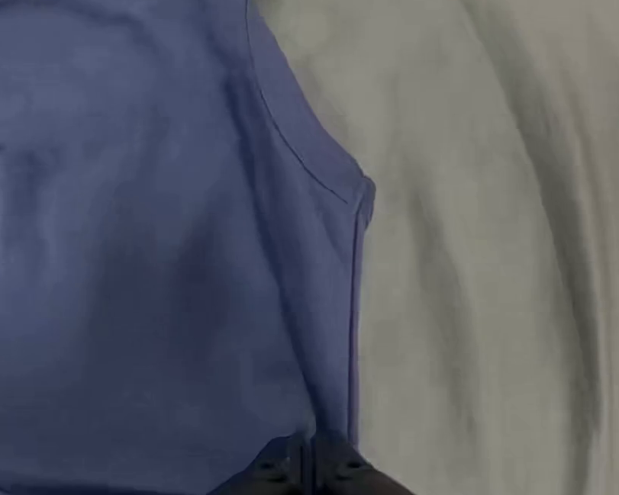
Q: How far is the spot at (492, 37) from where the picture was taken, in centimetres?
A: Roughly 21.4 centimetres.
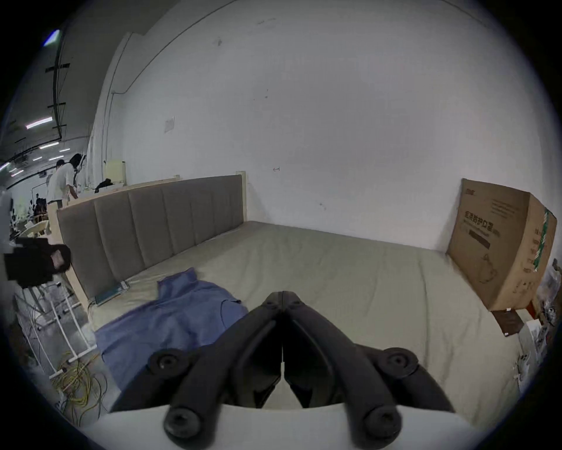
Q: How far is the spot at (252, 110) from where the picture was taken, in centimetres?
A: Roughly 101.3 centimetres.
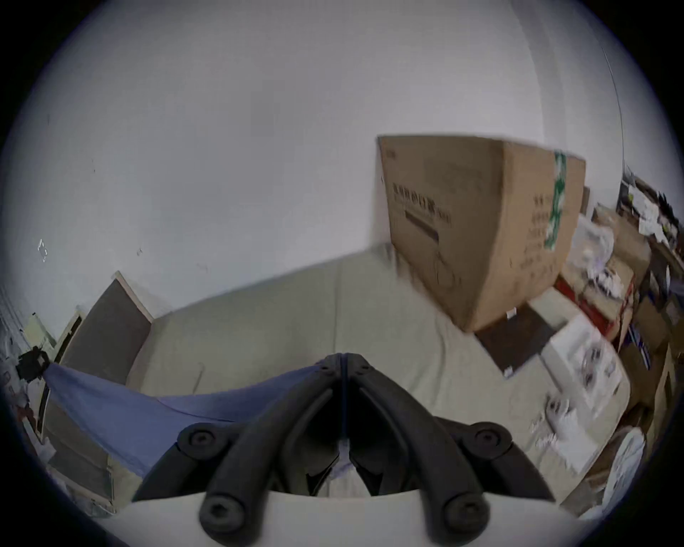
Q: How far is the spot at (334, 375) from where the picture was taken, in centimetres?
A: Roughly 8.7 centimetres.
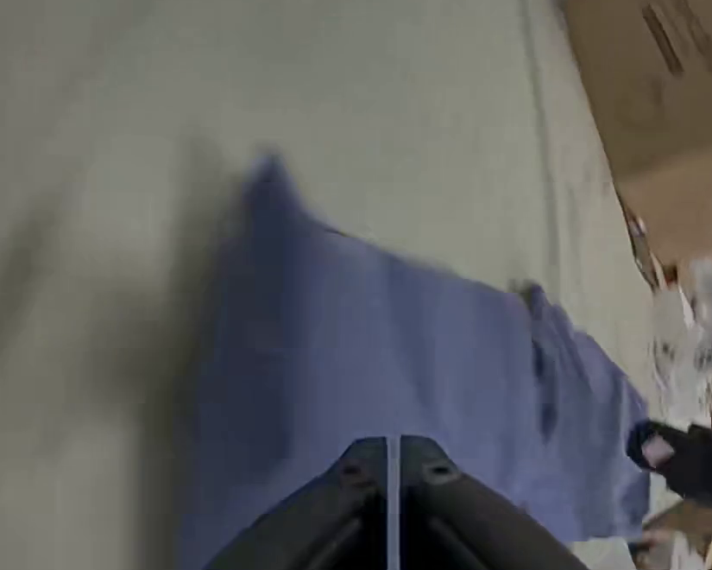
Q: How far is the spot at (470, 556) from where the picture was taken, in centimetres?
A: Roughly 6.9 centimetres.
